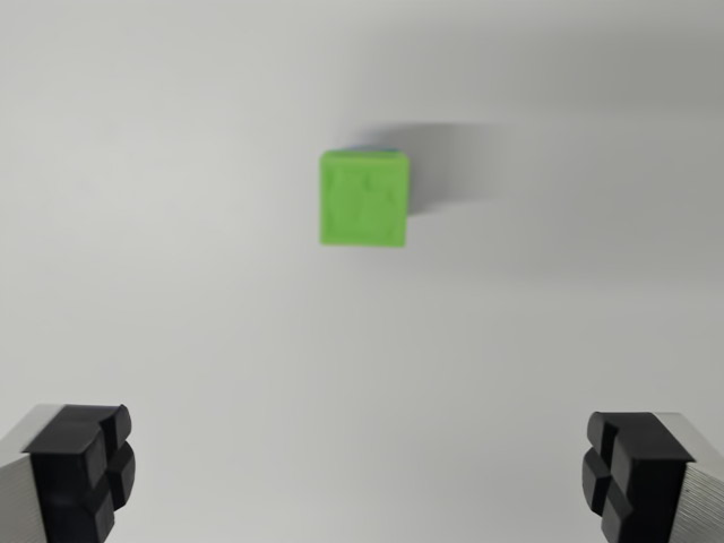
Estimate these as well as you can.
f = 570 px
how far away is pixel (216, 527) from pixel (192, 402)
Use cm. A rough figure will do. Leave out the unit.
13
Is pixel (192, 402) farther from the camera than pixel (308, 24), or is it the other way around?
pixel (192, 402)
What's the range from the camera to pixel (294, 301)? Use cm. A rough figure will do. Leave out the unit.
48
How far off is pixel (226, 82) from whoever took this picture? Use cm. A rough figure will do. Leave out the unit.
43
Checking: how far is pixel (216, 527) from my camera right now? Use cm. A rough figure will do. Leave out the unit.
54
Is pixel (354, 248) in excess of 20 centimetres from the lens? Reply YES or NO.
YES
